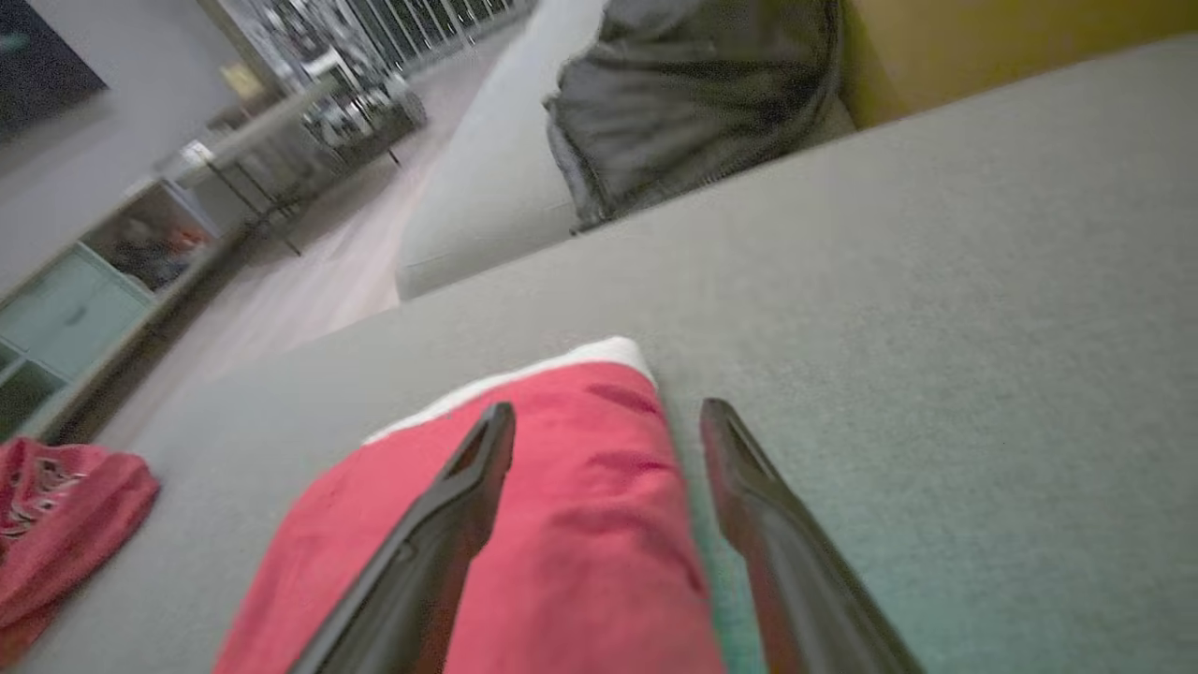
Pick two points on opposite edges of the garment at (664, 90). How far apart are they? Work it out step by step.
Physical size ≈ 29.1 cm
Opposite edges: (549, 132), (840, 28)
Apparent size = sqrt((840 - 549)^2 + (132 - 28)^2) = 309 px
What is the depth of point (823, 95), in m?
0.396
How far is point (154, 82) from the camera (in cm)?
226.4
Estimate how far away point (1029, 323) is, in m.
0.163
